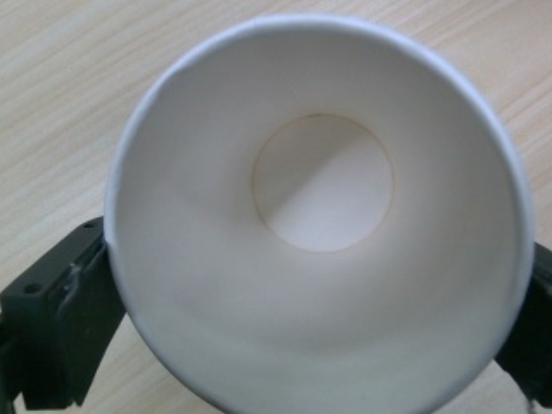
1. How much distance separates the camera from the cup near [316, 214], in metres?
0.142 m
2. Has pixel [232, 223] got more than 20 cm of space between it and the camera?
no
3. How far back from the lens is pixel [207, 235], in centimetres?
10.2 cm
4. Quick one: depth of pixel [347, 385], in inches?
3.2 in
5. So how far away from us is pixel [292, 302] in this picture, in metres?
0.102 m
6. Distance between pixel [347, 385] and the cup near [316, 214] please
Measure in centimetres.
7.1 cm
